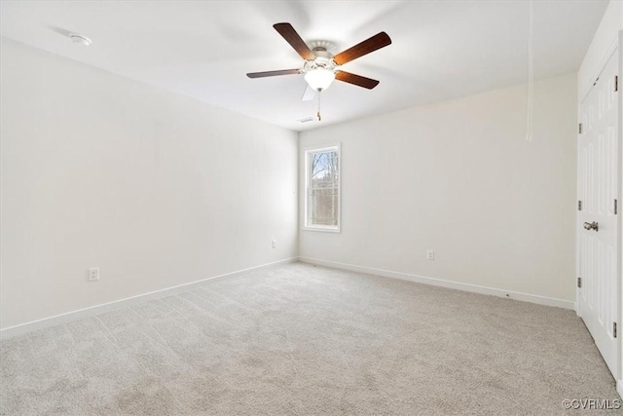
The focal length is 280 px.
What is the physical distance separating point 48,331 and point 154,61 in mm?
2658

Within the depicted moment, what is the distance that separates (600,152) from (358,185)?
9.36ft

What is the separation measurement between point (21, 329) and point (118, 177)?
1.56 meters

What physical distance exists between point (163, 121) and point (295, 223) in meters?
2.80

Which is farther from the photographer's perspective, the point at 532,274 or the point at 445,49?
the point at 532,274

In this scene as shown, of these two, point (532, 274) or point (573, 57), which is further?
point (532, 274)

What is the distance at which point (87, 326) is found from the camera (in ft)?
8.61

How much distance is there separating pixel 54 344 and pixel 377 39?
11.1 ft

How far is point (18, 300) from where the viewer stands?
245 centimetres

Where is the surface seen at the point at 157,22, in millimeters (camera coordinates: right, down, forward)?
(-1190, -1426, 2191)

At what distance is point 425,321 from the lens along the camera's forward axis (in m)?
2.72

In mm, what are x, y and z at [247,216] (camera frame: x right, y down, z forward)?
(-1006, 138, 4484)

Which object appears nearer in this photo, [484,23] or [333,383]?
[333,383]

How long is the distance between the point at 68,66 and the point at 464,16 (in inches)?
138

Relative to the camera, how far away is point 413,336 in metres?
2.43

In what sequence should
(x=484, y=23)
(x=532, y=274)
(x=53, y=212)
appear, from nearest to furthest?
(x=484, y=23)
(x=53, y=212)
(x=532, y=274)

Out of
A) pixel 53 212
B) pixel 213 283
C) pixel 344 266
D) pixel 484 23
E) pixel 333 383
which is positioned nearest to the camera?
pixel 333 383

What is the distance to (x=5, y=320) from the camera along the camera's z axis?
238 cm

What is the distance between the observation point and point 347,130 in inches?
189

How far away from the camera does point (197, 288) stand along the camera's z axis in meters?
3.74

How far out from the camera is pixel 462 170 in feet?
12.1

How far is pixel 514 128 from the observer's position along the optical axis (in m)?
3.31

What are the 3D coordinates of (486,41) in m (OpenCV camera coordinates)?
(1.48, -1.41, 2.41)
